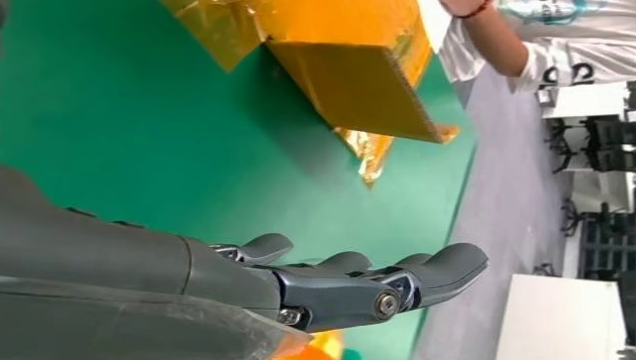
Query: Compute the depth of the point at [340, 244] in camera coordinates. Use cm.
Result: About 47 cm.
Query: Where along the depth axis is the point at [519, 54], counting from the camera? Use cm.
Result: About 91 cm.
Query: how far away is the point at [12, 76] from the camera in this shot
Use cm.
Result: Roughly 24 cm from the viewpoint.
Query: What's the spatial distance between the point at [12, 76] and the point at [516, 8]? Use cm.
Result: approx 105 cm
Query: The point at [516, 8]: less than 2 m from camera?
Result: Yes
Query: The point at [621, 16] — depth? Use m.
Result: The point at [621, 16] sits about 0.88 m away.
